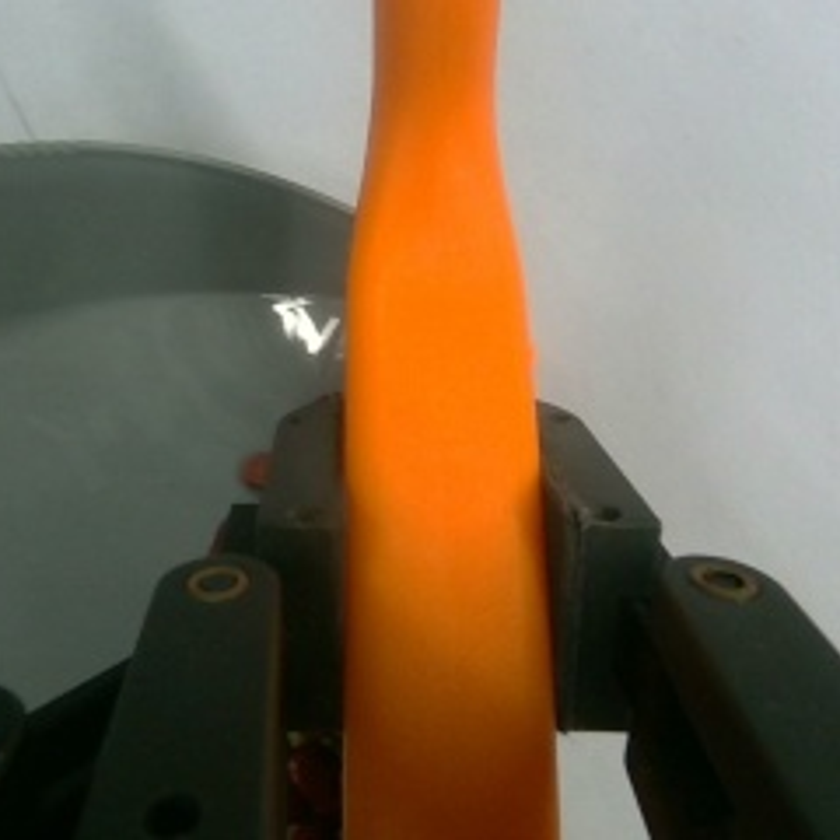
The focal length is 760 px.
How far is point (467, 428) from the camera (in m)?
0.088
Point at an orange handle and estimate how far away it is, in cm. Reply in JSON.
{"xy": [453, 768], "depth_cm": 7.5}
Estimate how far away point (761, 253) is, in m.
0.179
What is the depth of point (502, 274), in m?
0.095
